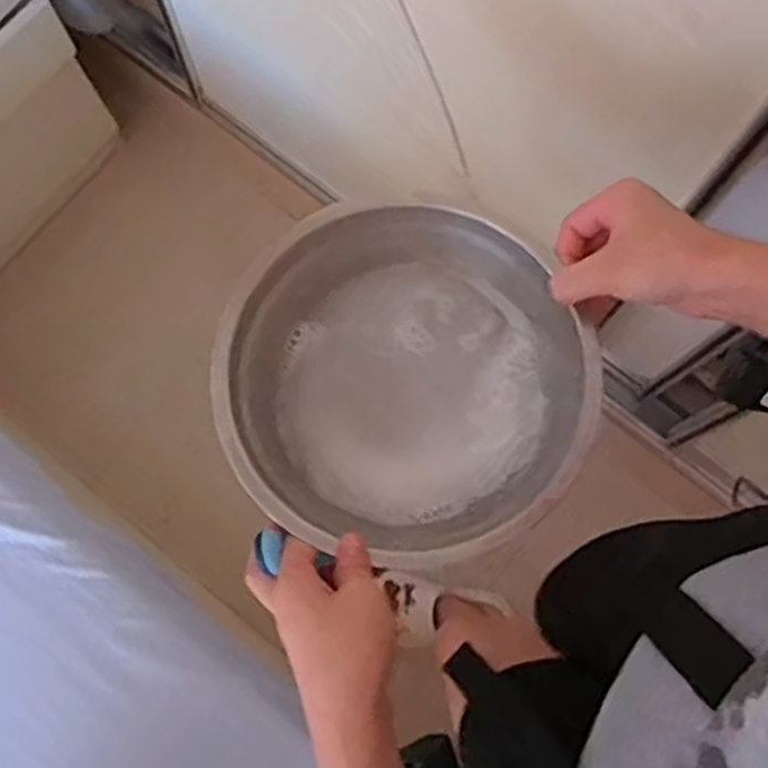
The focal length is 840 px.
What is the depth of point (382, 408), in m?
0.498
